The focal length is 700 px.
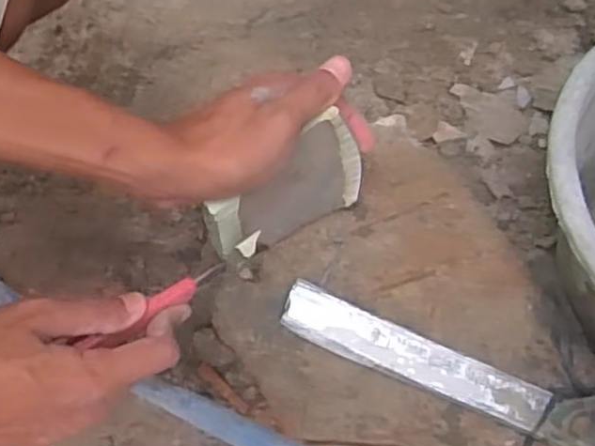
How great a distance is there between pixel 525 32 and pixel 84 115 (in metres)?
0.436

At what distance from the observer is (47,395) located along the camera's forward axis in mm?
372

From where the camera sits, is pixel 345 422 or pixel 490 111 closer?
pixel 345 422

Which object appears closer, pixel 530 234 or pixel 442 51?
pixel 530 234

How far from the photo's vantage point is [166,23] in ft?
2.128

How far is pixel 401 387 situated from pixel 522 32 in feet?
1.158

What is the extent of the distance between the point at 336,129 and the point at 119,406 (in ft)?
0.882

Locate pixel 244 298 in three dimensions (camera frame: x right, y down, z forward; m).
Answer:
(-0.036, 0.051, 0.478)

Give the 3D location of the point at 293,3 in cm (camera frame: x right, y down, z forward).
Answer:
(-0.4, -20.8, 66.5)

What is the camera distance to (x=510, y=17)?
63.8cm

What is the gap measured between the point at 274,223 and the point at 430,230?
11.4 cm

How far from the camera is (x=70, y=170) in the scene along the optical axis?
367 millimetres

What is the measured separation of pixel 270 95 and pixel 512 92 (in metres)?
0.286

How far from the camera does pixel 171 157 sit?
0.375 m

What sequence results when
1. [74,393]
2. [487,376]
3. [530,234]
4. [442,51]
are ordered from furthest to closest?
[442,51] → [530,234] → [487,376] → [74,393]

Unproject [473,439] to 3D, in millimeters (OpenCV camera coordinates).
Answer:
(112, 138, 452)

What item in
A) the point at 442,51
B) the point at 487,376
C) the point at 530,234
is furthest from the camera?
the point at 442,51

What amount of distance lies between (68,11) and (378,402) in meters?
0.455

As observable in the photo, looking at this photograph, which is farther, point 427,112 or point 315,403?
point 427,112

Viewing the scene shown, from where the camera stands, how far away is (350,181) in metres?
0.475

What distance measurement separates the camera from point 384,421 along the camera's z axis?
1.495 feet

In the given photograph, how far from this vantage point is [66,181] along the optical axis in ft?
1.968

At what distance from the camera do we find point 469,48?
63.0cm
